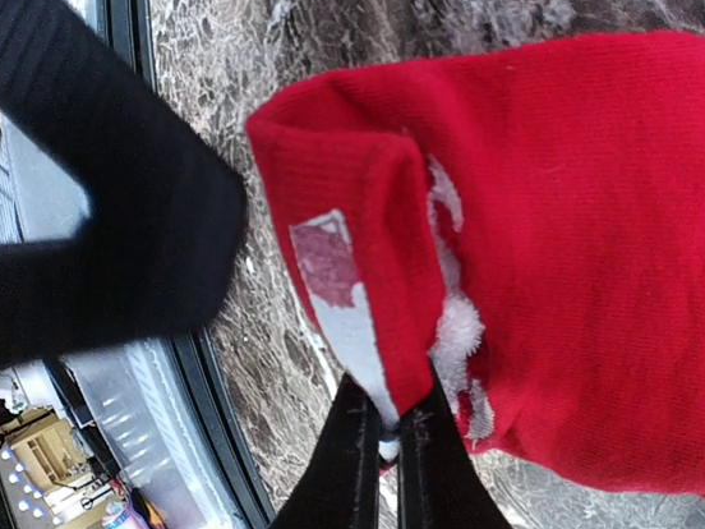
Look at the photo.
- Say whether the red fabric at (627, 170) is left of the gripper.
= No
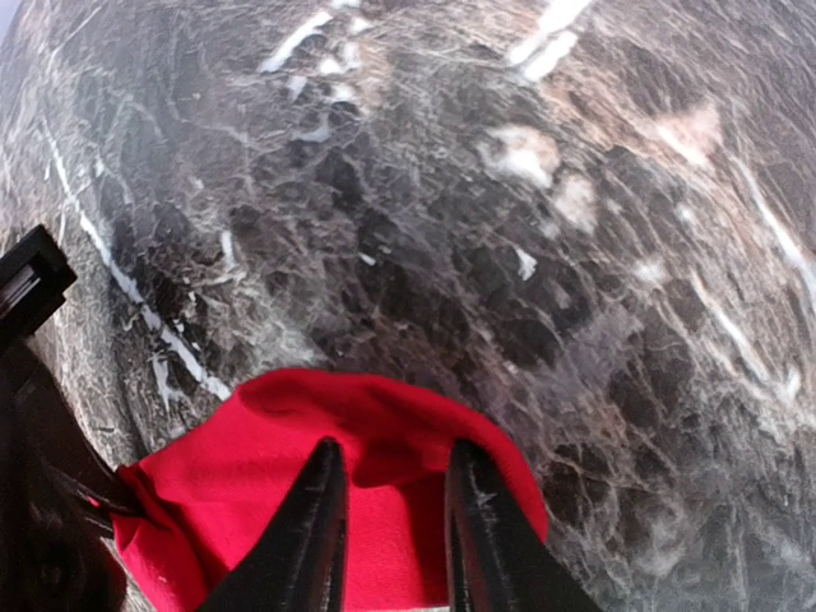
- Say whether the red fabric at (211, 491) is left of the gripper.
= Yes
